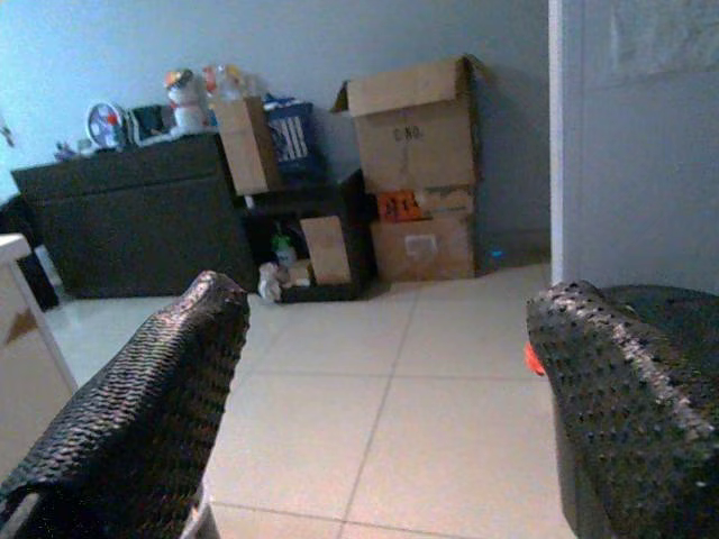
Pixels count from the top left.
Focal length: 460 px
Can you tell how far point [626, 474] is from the camera? Round it.

Approx. 7 cm

Camera-to-point [638, 74] range? Round it.

Approx. 86 cm

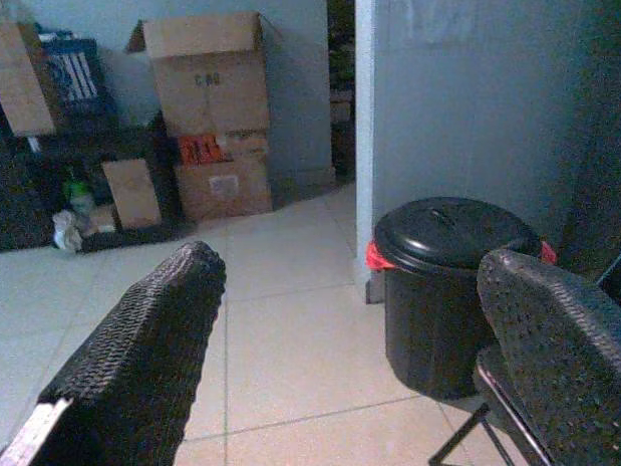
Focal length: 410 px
Can you tell how far point [185, 298] is from the camera? Round it.

Approx. 8 cm

Camera-to-point [565, 278] range? Round it.

Approx. 8 cm

